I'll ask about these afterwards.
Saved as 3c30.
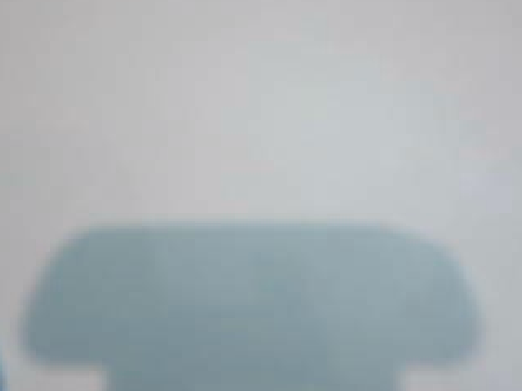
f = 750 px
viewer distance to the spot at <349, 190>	15.3 centimeters
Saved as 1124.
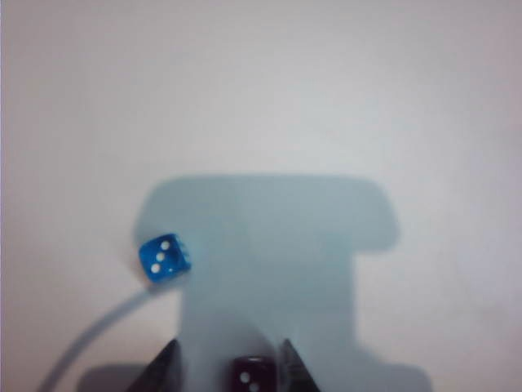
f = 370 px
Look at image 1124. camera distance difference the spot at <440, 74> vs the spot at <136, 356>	2.2 centimeters
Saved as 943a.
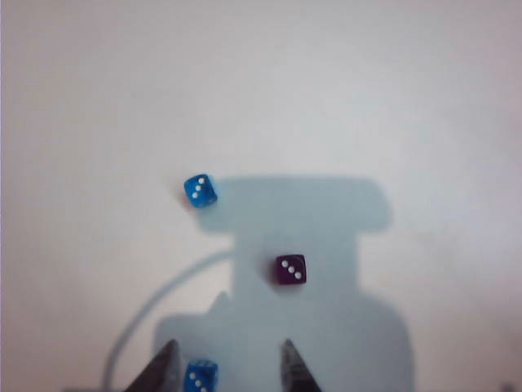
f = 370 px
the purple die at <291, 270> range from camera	15.1 centimeters
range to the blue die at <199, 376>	14.3 centimeters
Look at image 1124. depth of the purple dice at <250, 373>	10.3 centimeters
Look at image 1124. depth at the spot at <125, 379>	11.1 centimeters
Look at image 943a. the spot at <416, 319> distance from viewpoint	15.8 centimeters
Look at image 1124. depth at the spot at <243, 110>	13.2 centimeters
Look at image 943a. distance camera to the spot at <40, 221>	17.3 centimeters
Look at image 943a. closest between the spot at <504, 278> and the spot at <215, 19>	the spot at <504, 278>
